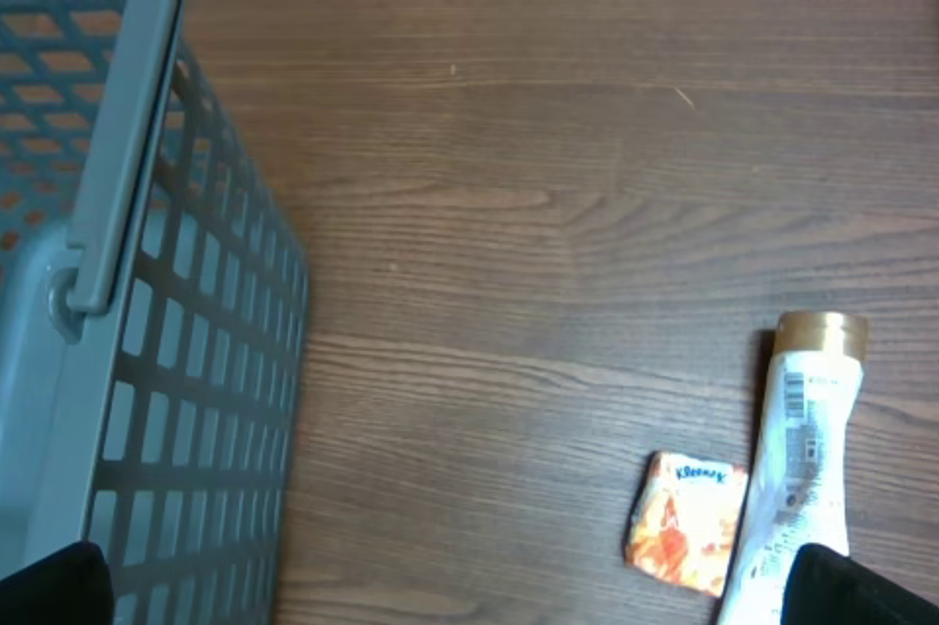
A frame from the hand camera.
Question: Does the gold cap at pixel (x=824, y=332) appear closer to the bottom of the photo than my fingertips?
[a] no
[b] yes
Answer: [a]

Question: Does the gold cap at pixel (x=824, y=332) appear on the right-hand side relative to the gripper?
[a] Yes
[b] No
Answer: [a]

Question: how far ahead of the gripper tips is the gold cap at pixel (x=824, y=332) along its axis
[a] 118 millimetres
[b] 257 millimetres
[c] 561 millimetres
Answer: [b]

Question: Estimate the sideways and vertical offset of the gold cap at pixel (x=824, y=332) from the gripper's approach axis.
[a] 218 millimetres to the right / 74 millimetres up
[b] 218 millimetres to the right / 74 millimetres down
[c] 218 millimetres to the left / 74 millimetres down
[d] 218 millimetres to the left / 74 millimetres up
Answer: [b]

